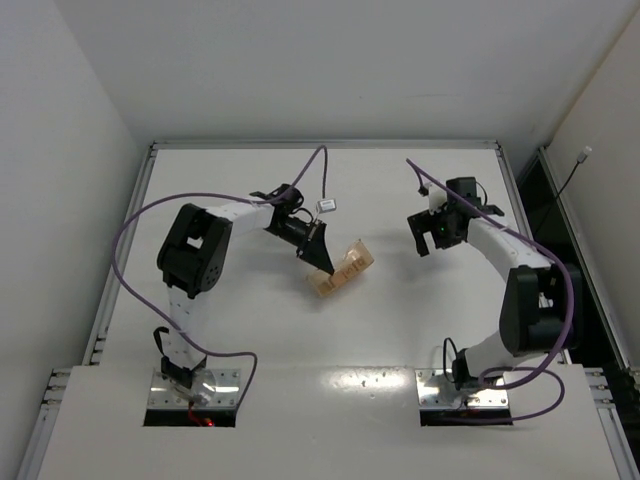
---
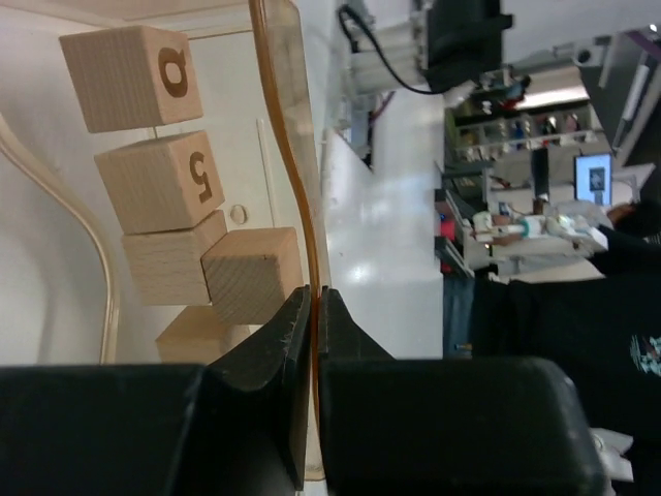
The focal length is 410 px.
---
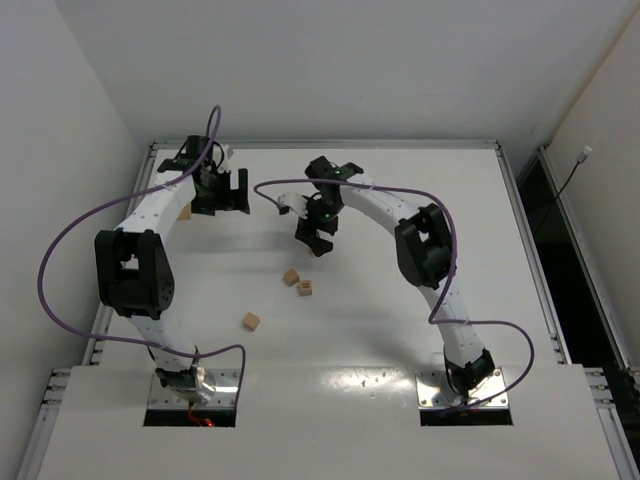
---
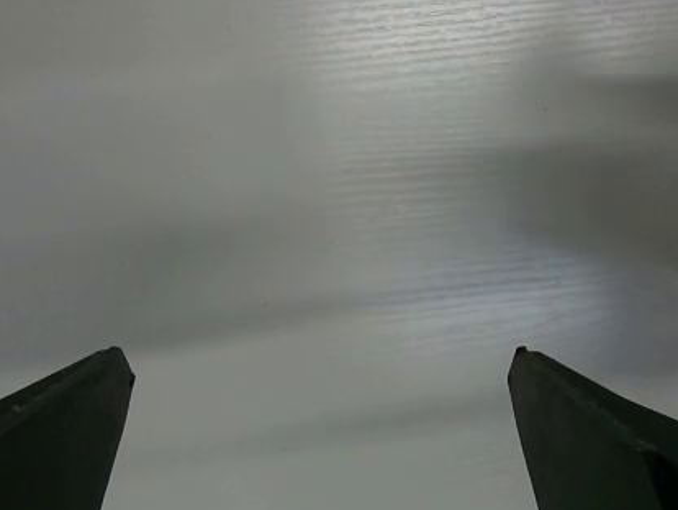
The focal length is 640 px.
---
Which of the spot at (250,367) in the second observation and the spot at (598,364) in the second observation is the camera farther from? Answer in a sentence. The farther one is the spot at (598,364) in the second observation.
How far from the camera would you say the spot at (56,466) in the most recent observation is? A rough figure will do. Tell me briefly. 11 centimetres or so.
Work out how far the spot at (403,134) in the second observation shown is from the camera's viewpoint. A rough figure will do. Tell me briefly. Depth: 67 centimetres.
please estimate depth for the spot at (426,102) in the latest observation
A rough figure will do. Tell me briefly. Somewhere near 25 centimetres.
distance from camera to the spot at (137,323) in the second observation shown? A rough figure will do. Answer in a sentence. The depth is 20 centimetres.
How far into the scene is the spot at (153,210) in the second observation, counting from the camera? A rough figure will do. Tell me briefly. 14 centimetres from the camera.
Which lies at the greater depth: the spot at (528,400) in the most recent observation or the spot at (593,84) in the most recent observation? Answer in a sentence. It's the spot at (593,84) in the most recent observation.
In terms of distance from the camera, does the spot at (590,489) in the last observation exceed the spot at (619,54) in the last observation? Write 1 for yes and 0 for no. 0
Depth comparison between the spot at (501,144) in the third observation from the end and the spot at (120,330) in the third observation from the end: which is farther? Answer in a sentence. The spot at (501,144) in the third observation from the end is the more distant one.
